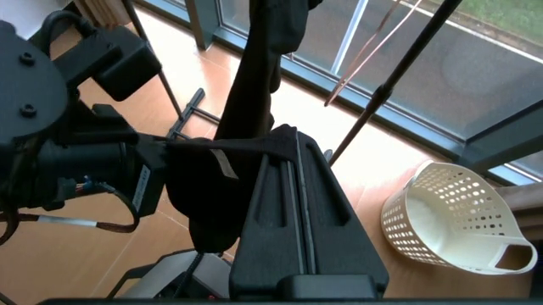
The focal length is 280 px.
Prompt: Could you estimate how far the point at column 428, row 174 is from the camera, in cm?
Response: 110.0 cm.

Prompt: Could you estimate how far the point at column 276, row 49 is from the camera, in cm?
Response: 41.1 cm.

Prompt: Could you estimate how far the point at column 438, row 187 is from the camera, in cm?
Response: 120.8 cm.

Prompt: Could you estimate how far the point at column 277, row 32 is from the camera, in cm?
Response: 40.1 cm.

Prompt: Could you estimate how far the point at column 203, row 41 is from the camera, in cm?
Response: 149.0 cm.

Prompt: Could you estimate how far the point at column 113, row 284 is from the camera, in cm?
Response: 113.7 cm.

